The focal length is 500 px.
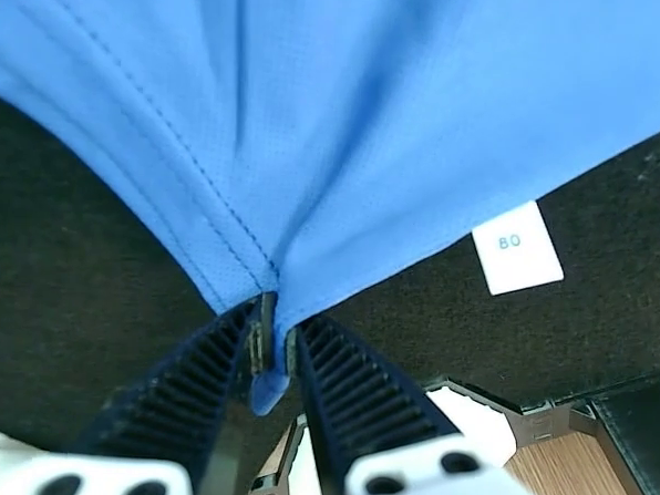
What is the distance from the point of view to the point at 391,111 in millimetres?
127

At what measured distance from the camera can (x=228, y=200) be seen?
13.0 centimetres

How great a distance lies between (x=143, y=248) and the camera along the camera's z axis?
0.15 m

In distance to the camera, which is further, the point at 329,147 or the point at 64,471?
the point at 329,147

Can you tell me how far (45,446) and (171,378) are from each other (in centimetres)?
15.8

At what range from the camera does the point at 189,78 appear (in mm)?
120

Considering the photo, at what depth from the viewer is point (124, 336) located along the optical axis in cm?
17.3

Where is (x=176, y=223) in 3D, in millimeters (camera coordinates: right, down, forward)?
(-41, -6, 133)

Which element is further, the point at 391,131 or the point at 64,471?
the point at 391,131

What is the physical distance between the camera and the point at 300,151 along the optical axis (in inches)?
5.12

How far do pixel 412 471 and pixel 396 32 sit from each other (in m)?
0.10

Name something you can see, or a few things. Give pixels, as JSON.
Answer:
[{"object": "white printed tag", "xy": [516, 250]}]

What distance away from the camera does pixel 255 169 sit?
0.13 m

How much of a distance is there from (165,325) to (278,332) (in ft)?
0.21

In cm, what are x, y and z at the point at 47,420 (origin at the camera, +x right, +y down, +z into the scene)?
(-11.2, 6.9, 20.0)

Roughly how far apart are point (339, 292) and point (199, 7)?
76 mm

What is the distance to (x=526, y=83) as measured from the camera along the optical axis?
0.434 ft
